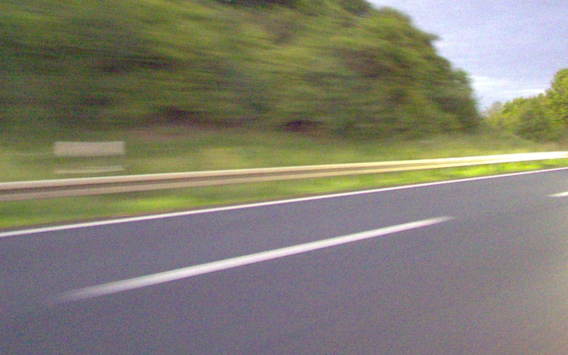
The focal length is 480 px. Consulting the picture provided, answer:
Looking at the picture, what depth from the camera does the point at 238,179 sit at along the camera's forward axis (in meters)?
11.0

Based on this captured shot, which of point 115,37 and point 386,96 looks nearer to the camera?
point 115,37

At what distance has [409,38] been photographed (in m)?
31.9

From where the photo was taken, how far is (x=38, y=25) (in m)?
13.4

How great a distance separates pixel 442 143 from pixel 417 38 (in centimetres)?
1178

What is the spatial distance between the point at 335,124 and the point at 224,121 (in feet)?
17.3

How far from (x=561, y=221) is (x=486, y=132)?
85.2ft

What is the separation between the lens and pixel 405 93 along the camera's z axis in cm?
2478

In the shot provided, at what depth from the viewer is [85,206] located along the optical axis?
9.49 metres

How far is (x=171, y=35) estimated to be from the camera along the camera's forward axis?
15.9 meters

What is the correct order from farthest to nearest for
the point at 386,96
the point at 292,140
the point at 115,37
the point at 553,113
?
1. the point at 553,113
2. the point at 386,96
3. the point at 292,140
4. the point at 115,37

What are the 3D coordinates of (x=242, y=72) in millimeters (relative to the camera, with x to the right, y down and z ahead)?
(-1576, -3788, 17552)

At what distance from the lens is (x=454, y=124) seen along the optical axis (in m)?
28.8

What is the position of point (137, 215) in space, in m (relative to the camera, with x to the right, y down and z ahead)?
(-2.69, 0.66, 8.71)

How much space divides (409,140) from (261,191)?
44.4 feet

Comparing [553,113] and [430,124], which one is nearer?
[430,124]

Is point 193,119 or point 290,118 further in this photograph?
point 290,118

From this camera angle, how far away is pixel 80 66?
13999 mm

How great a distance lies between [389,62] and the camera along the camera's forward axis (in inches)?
872

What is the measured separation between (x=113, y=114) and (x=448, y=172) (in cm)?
1198

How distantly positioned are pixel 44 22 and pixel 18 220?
7.94 metres

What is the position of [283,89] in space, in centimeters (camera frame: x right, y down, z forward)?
(-5, -353, 1973)

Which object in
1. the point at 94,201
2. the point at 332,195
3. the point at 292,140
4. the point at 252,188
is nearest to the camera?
the point at 94,201
